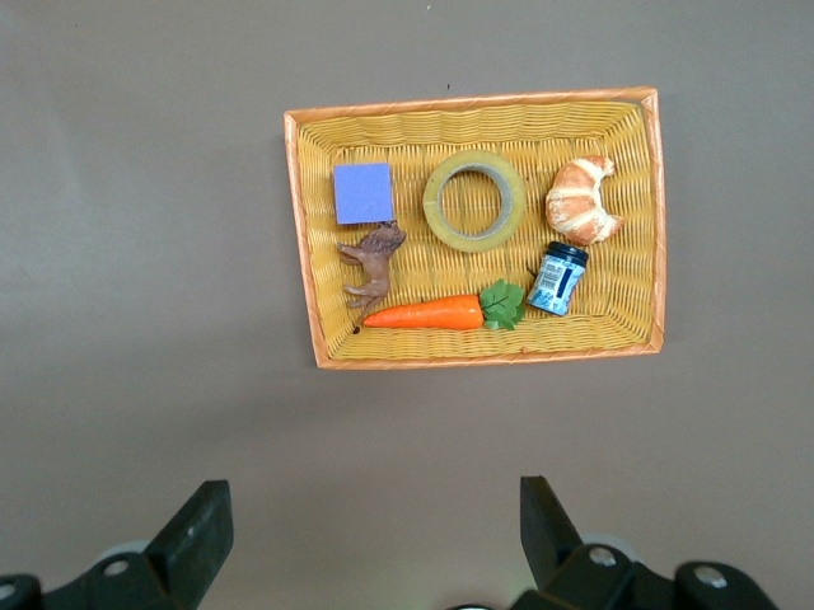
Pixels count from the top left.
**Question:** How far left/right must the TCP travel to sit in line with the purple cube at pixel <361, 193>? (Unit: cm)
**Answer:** 3.6 cm to the left

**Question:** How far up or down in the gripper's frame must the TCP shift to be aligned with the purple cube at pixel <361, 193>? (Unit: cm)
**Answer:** 13.6 cm up

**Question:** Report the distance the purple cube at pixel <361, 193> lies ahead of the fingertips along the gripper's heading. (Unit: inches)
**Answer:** 14.6 in

